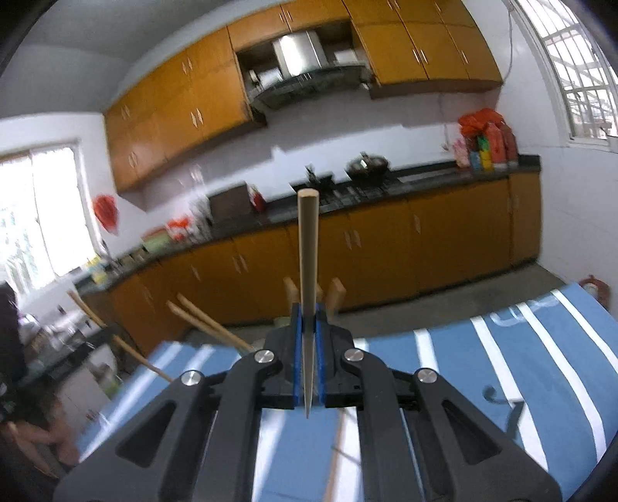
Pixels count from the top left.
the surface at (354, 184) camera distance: 160 centimeters
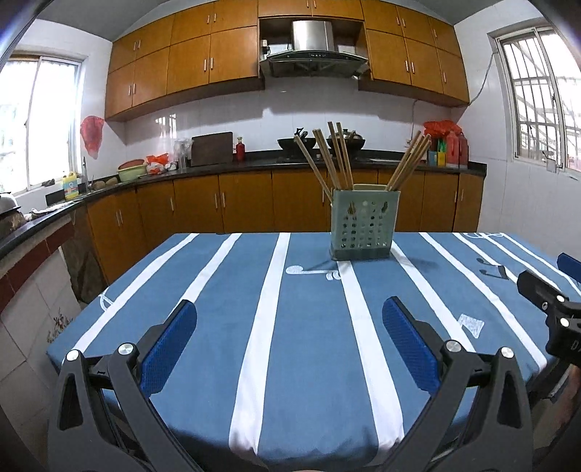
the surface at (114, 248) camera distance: 125 centimeters
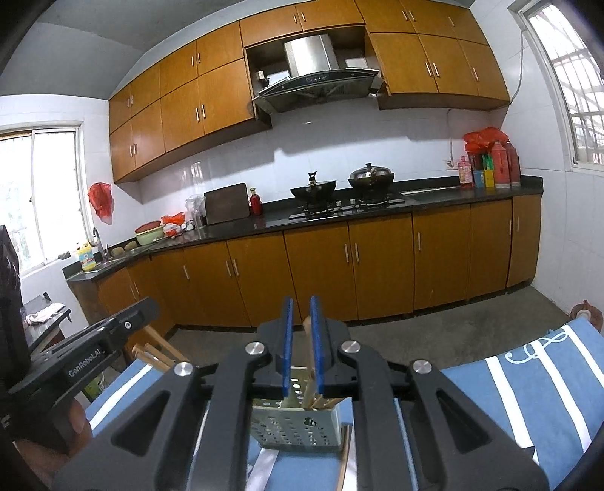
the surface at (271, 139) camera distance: 175 centimeters
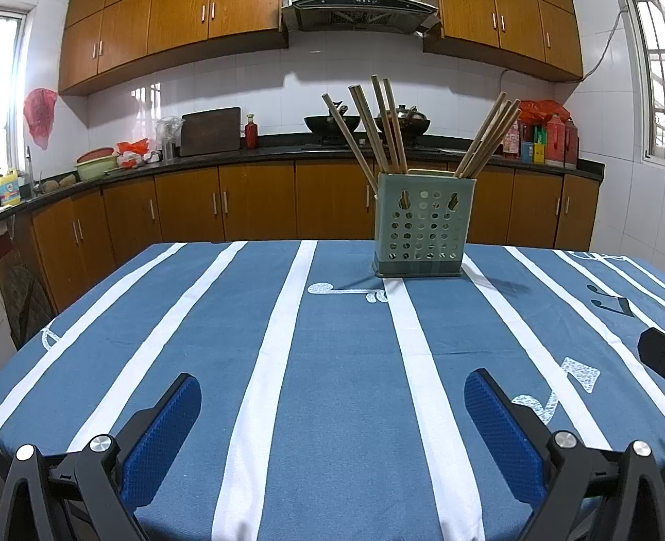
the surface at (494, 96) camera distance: 181 centimeters
